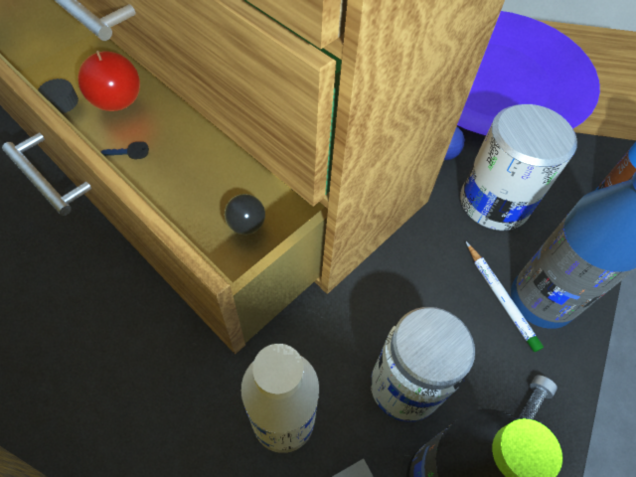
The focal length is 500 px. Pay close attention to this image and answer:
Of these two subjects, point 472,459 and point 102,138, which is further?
point 102,138

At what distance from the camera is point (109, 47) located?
0.64 m

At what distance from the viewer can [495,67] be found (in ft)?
2.13

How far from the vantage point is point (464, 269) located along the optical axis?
49.6 centimetres

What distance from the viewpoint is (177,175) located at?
0.53 metres

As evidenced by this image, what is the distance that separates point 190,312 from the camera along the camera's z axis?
461mm

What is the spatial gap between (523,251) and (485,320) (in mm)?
91

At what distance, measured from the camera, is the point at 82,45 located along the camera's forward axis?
63.5cm

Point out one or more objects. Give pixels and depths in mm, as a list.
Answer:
- ball [244,214]: 463 mm
- bottle [280,397]: 294 mm
- pen [506,301]: 469 mm
- jar [421,364]: 331 mm

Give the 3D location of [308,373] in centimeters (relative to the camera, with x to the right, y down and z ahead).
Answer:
(-0.6, 8.7, 32.2)

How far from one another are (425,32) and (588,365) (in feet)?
1.10

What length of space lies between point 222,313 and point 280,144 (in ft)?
0.41

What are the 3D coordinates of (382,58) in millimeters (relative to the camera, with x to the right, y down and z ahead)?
(34, -95, 265)

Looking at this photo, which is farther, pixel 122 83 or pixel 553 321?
pixel 122 83

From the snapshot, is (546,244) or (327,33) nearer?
(327,33)

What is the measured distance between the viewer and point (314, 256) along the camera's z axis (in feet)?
1.41

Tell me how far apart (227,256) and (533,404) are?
0.30 meters

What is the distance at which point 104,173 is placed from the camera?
0.38 meters
